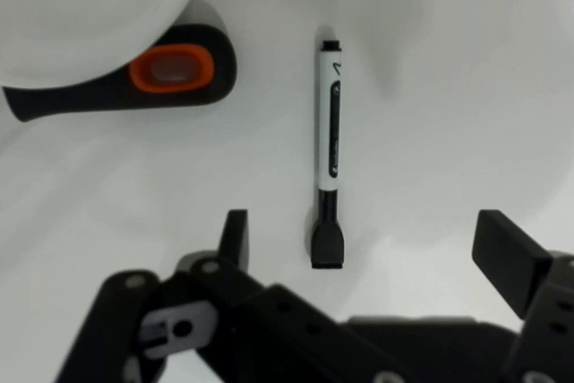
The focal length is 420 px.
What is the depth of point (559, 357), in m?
0.074
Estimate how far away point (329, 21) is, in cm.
20.0
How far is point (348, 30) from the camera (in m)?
0.201
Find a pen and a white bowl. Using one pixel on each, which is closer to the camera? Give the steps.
Pen: at (327, 238), depth ≈ 23.1 cm
White bowl: at (22, 28), depth ≈ 17.5 cm
Comparison: 17.5 < 23.1
Closer: white bowl
